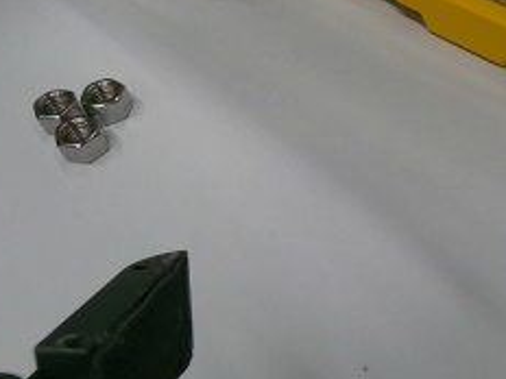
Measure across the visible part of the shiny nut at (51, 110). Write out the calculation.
Real span ≈ 2.0 cm
Edge pixels: (39, 118), (75, 97)
Span in pixels = √((75 - 39)² + (118 - 97)²) = 42 px
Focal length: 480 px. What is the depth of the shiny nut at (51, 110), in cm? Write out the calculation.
Distance = focal length × real span / span in pixels = 480 × 2.0 / 42 = 22.9 cm
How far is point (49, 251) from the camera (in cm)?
20.5
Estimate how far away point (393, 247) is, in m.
0.199
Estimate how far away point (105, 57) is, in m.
0.275
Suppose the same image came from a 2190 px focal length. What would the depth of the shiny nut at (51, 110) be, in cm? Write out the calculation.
Distance = focal length × real span / span in pixels = 2190 × 2.0 / 42 = 104.3 cm
